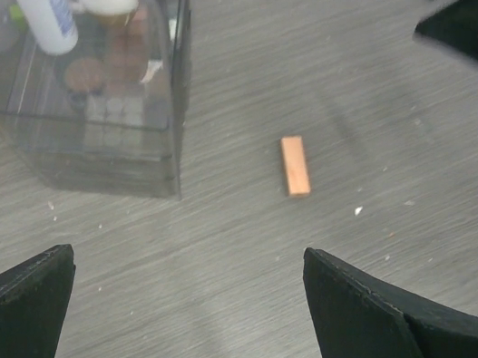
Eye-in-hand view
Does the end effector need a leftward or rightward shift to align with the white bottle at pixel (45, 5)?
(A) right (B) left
B
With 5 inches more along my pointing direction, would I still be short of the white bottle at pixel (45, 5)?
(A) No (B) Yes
B
